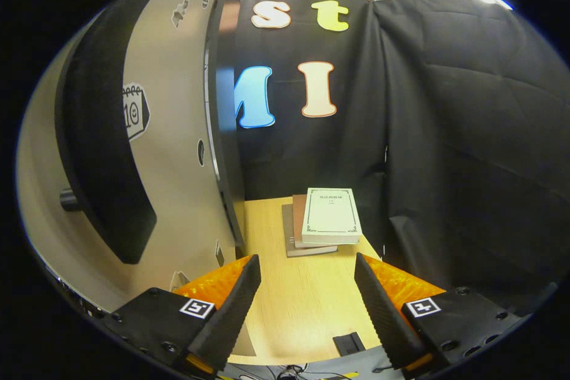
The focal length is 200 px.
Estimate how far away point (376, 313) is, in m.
0.078
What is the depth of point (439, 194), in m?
0.673
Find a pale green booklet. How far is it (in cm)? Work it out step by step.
Pixel: (331, 219)
Edge pixels: (303, 215), (358, 216)
Apparent size = sqrt((358 - 303)^2 + (216 - 215)^2) = 55 px
True size: about 16.4 cm
Distance = focal length * true size / apparent size = 200 * 16.4 / 55 = 59.6 cm
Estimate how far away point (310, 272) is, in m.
0.510
